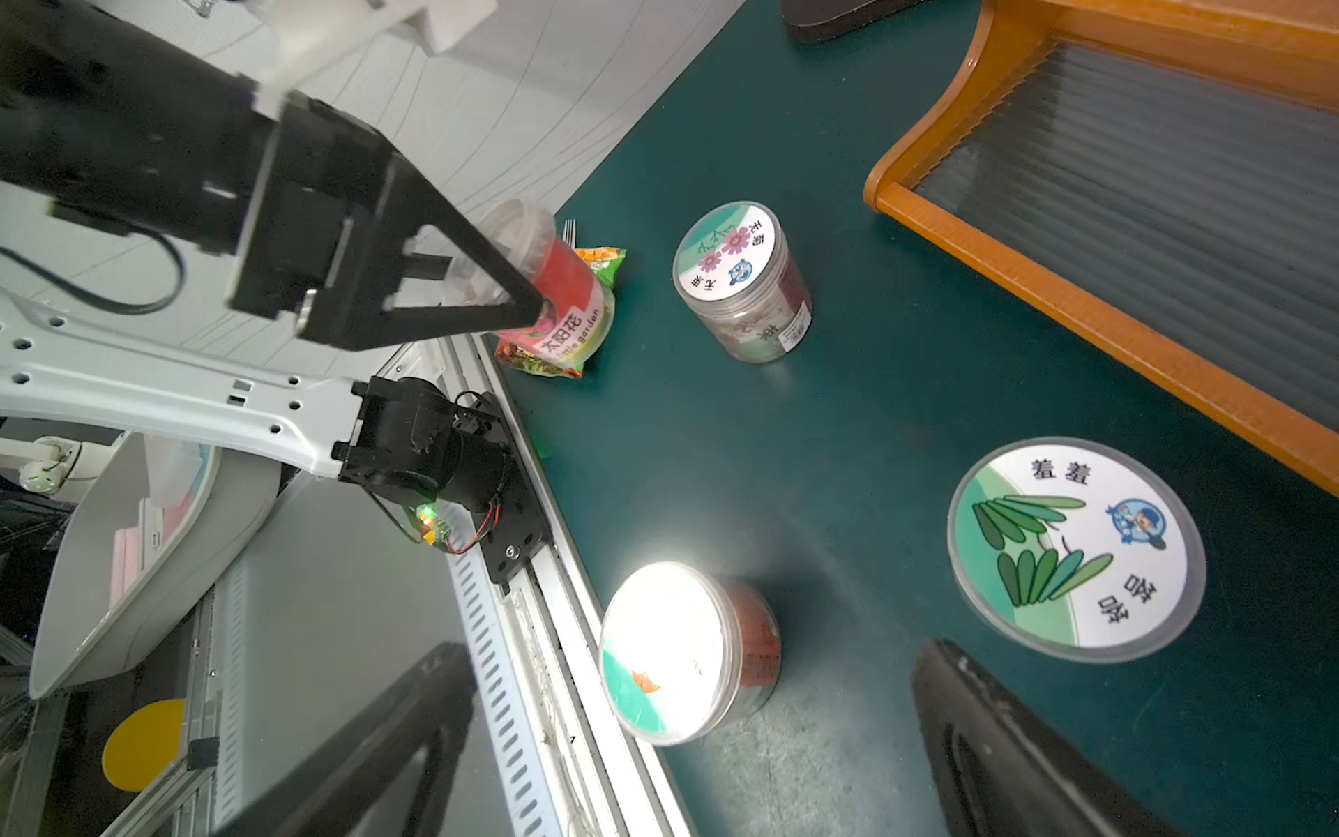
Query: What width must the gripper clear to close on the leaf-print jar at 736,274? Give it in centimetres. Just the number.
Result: 8
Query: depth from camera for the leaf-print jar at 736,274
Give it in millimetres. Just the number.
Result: 322
